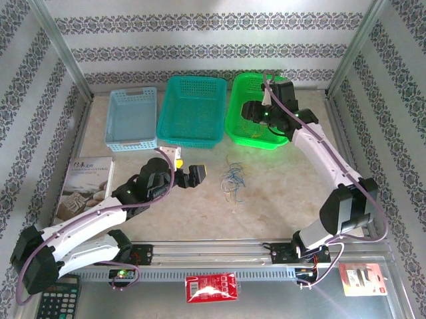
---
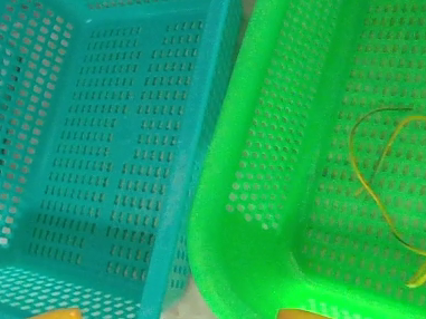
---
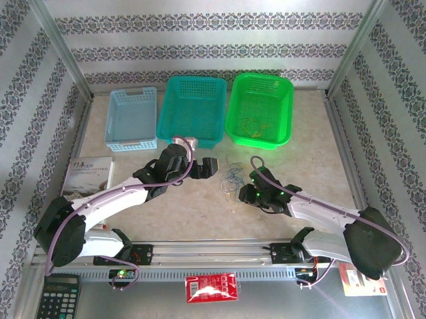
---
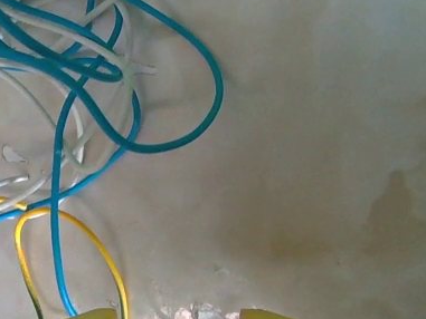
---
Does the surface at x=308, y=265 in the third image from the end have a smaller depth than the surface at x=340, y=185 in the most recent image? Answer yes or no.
No
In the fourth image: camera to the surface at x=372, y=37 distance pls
96 mm
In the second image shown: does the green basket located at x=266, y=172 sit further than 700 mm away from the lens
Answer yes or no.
No
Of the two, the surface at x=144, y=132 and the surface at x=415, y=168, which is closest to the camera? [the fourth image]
The surface at x=415, y=168
